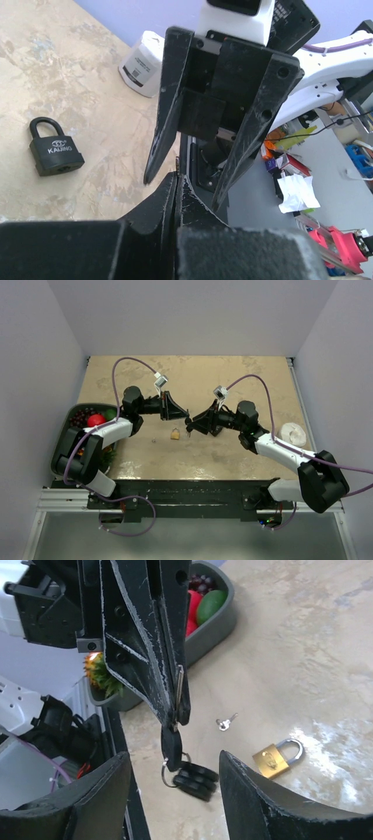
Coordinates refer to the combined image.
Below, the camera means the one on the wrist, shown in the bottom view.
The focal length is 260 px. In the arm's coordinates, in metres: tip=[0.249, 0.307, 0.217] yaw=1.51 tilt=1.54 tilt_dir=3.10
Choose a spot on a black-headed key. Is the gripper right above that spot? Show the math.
Black-headed key: at (171, 740)
Where the gripper would land: (173, 756)
Error right in the image ~ 0.005 m
Error up in the image ~ 0.002 m
Image right, in the arm's axes = (cos(yaw), sin(yaw)) = (cos(1.51), sin(1.51)) = (0.061, 0.998)
Image up, in the arm's axes = (-sin(yaw), cos(yaw)) = (-0.998, 0.061)
Move = error right * image right + error up * image up = 0.005 * (0.061, 0.998) + 0.002 * (-0.998, 0.061) = (-0.002, 0.005) m
Goal = tip + move = (0.249, 0.307) + (-0.002, 0.005) = (0.247, 0.312) m
Distance to move = sqrt((-0.002)**2 + 0.005**2) = 0.005 m
Lined up (within 0.02 m)? 0.005 < 0.02, so yes
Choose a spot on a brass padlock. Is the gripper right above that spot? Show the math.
Brass padlock: at (277, 757)
Where the gripper would land: (173, 756)
Error right in the image ~ 0.023 m
Error up in the image ~ 0.084 m
Image right, in the arm's axes = (cos(yaw), sin(yaw)) = (cos(1.51), sin(1.51)) = (0.061, 0.998)
Image up, in the arm's axes = (-sin(yaw), cos(yaw)) = (-0.998, 0.061)
Move = error right * image right + error up * image up = 0.023 * (0.061, 0.998) + 0.084 * (-0.998, 0.061) = (-0.082, 0.028) m
Goal = tip + move = (0.249, 0.307) + (-0.082, 0.028) = (0.167, 0.335) m
Distance to move = sqrt((-0.082)**2 + 0.028**2) = 0.087 m
Lined up (within 0.02 m)? 0.087 >= 0.02, so no
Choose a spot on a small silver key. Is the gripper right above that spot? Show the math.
Small silver key: at (226, 721)
Where the gripper would land: (173, 756)
Error right in the image ~ -0.036 m, ignoring height (the point only appears right of the landing spot because of the viewpoint)
Error up in the image ~ 0.168 m
Image right, in the arm's axes = (cos(yaw), sin(yaw)) = (cos(1.51), sin(1.51)) = (0.061, 0.998)
Image up, in the arm's axes = (-sin(yaw), cos(yaw)) = (-0.998, 0.061)
Move = error right * image right + error up * image up = -0.036 * (0.061, 0.998) + 0.168 * (-0.998, 0.061) = (-0.170, -0.026) m
Goal = tip + move = (0.249, 0.307) + (-0.170, -0.026) = (0.079, 0.281) m
Distance to move = sqrt((-0.170)**2 + (-0.026)**2) = 0.172 m
Lined up (within 0.02 m)? 0.172 >= 0.02, so no
